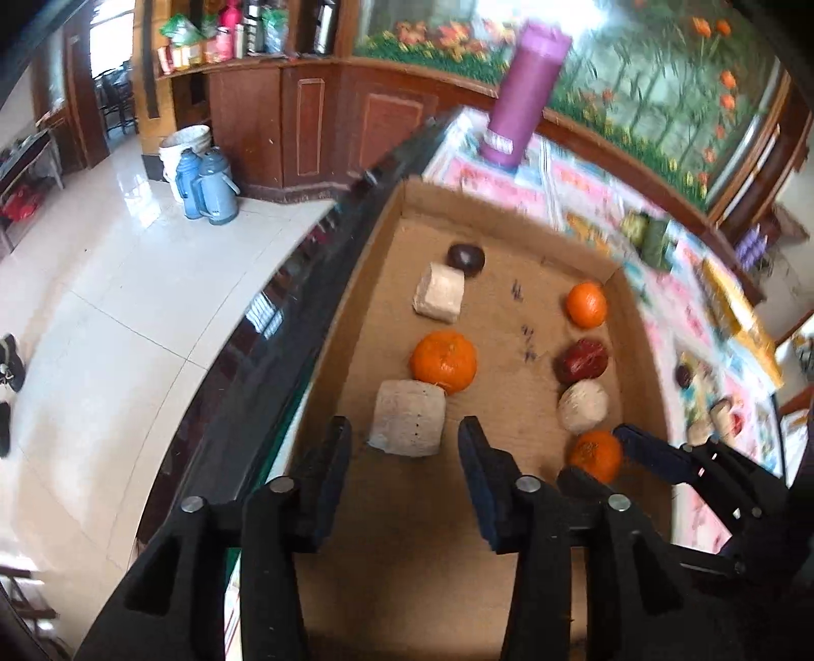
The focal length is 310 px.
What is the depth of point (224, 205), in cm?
115.6
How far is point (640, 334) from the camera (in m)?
0.191
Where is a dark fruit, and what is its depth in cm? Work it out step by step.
Position in the image: (467, 258)
Edge pixels: (446, 260), (484, 260)
Size in pixels = 484 - 446 = 38 px
True size: about 2.6 cm
Depth = focal length * true size / size in pixels = 310 * 2.6 / 38 = 21.2 cm
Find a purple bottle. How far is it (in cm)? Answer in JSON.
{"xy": [527, 86], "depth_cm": 25.6}
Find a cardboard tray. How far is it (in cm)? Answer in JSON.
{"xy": [405, 579], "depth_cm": 11.3}
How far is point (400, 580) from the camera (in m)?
0.113
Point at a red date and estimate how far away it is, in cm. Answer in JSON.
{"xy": [583, 359], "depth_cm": 17.1}
